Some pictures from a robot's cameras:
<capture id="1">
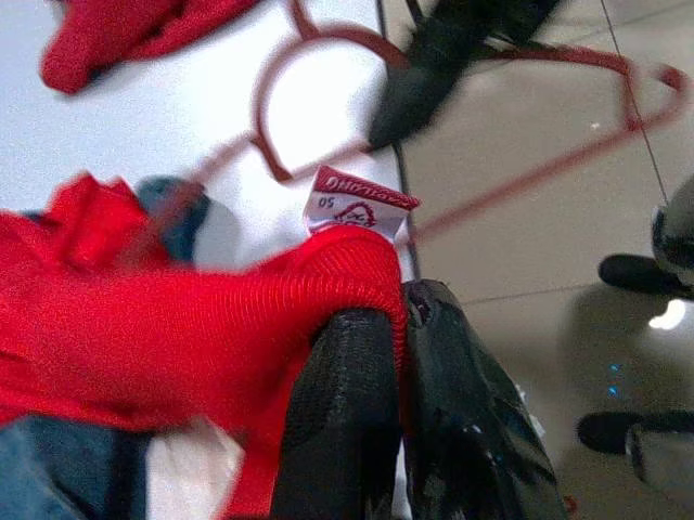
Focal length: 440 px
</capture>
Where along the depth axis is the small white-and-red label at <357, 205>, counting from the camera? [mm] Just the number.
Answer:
105
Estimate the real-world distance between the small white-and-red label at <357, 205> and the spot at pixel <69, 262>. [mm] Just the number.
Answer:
215
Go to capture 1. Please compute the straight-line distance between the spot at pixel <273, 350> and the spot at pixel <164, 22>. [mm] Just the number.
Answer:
395
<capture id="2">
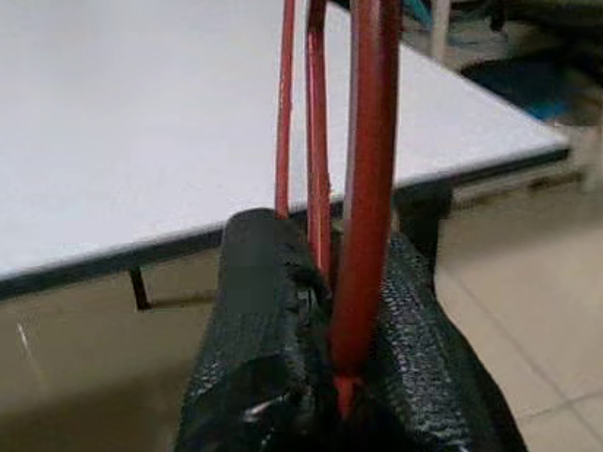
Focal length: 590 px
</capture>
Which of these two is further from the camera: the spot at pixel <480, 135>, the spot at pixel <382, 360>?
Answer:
spot at pixel <480, 135>
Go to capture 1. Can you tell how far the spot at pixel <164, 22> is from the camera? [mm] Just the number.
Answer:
377
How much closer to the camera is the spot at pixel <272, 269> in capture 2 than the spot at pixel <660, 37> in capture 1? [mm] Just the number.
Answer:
828
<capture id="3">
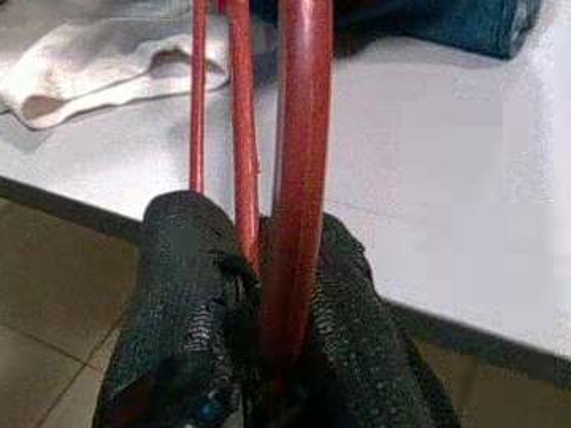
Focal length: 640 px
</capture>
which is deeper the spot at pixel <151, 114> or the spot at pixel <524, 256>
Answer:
spot at pixel <151, 114>
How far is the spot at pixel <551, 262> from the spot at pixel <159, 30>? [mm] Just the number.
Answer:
224
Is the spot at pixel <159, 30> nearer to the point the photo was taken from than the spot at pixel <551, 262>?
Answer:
No
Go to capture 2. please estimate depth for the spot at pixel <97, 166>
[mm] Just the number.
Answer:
402
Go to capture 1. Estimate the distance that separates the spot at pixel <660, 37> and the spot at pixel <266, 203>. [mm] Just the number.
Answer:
1019
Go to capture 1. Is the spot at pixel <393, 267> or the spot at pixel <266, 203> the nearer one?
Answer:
spot at pixel <393, 267>
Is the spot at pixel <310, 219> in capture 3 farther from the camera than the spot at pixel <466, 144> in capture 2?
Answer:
No
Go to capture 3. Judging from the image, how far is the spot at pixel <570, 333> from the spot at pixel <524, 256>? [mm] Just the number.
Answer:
33
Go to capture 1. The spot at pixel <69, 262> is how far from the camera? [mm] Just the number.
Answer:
247
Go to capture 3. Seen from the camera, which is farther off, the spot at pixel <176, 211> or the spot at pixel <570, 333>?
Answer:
spot at pixel <570, 333>
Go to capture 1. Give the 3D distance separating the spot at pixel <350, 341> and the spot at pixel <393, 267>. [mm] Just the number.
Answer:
23
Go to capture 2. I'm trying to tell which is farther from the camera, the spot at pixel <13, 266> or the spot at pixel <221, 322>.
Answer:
spot at pixel <13, 266>
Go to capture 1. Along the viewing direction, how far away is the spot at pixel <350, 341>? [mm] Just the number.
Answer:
66
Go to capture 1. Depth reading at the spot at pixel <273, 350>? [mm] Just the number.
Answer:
84
